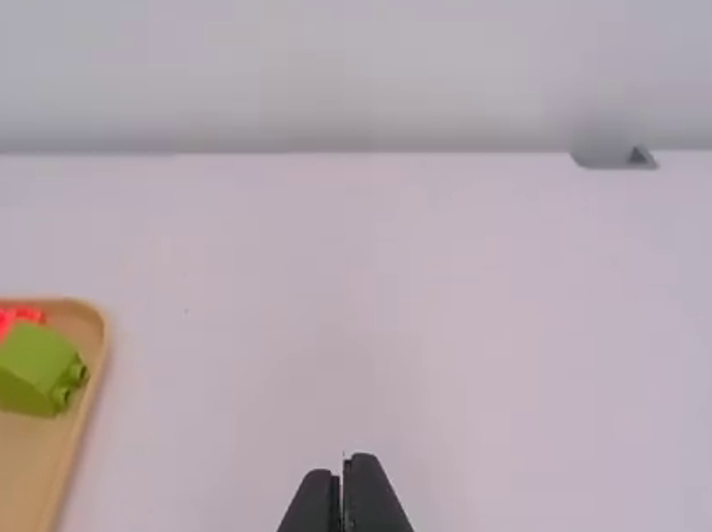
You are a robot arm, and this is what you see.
In this image, the depth of the point at [176, 11] is roughly 0.508 metres.
Weighing the point at [305, 308] against the point at [654, 223] for camera distance, the nearer is the point at [305, 308].
distance from the point at [305, 308] to the point at [176, 11] is roughly 0.265 metres
The point at [649, 485] is at a depth of 0.310 metres.
The point at [157, 95] lies at roughly 0.546 metres from the camera.
In camera coordinates, the point at [206, 492] has a depth of 0.297 metres.
In camera coordinates, the point at [27, 79] has a depth of 0.531 metres.
